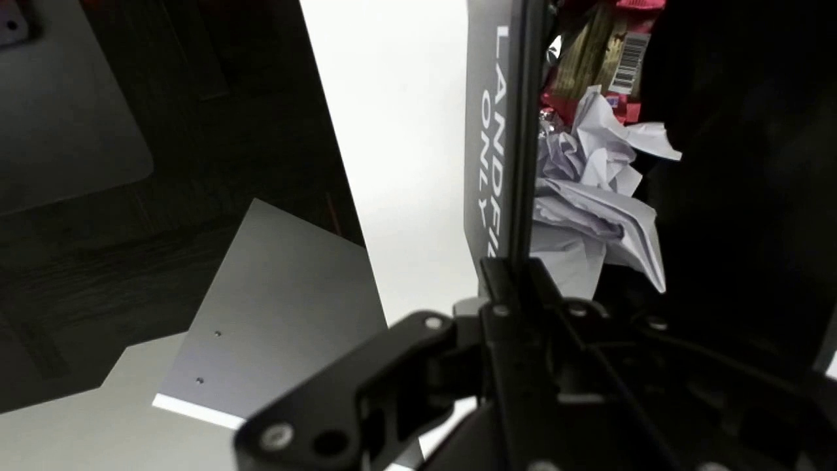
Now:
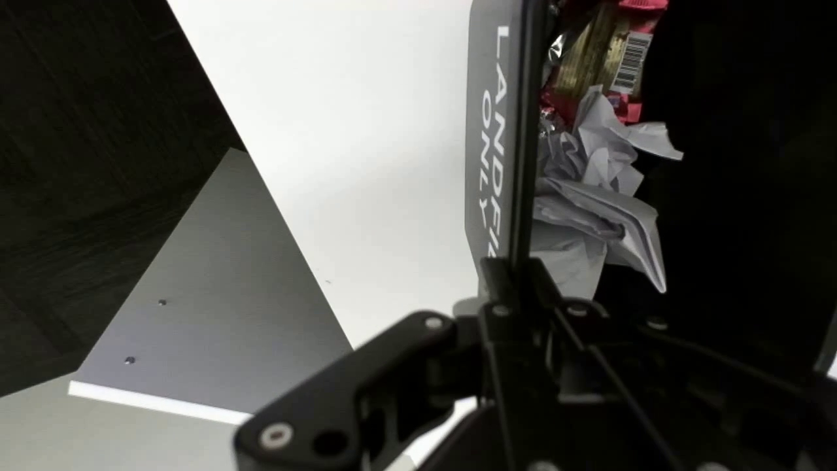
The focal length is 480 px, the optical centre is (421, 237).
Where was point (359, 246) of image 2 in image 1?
[422, 300]
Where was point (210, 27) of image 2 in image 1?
[355, 141]
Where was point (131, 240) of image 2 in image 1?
[140, 273]
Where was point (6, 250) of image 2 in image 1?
[15, 272]
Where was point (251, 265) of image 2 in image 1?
[283, 307]
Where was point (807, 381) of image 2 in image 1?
on the gripper
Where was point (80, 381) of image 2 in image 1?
[164, 395]
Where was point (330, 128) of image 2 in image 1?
[418, 214]
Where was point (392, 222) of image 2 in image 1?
[449, 284]
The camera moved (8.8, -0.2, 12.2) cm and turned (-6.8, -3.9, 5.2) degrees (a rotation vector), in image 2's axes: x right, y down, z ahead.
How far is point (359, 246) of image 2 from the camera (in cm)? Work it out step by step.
In image 1: (422, 300)
Lens distortion: small
With the camera's turn undone = (422, 300) rotated by (6.8, 3.9, -5.2) degrees = (458, 241)
Disparity in x = 458 - 359 = 99 px
Pixels from centre = 458 - 421 = 37 px
Depth = (focal length * move right - pixels from centre * move ahead) / disparity = (480 * 8.8 - 37 * 12.2) / 99 = (4224 - 451.4) / 99 = 3772.6 / 99 = 38.1 cm
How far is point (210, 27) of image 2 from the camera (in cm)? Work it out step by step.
In image 1: (355, 141)
Lens distortion: small
With the camera's turn undone = (355, 141) rotated by (6.8, 3.9, -5.2) degrees = (375, 86)
Disparity in x = 375 - 210 = 165 px
Pixels from centre = 375 - 421 = -46 px
Depth = (focal length * move right - pixels from centre * move ahead) / disparity = (480 * 8.8 - (-46) * 12.2) / 165 = (4224 - (-561.2)) / 165 = 4785.2 / 165 = 29.0 cm
